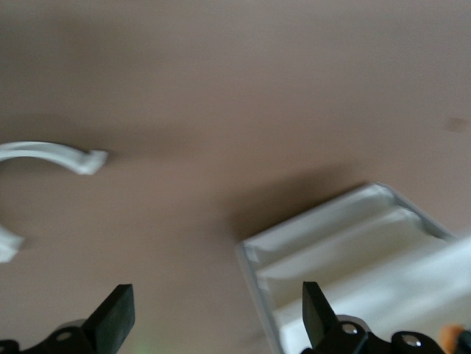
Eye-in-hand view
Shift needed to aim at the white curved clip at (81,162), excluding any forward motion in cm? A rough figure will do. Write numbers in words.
Left: seventeen centimetres; up: seven centimetres.
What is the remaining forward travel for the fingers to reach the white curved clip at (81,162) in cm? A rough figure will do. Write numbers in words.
Eighteen centimetres.
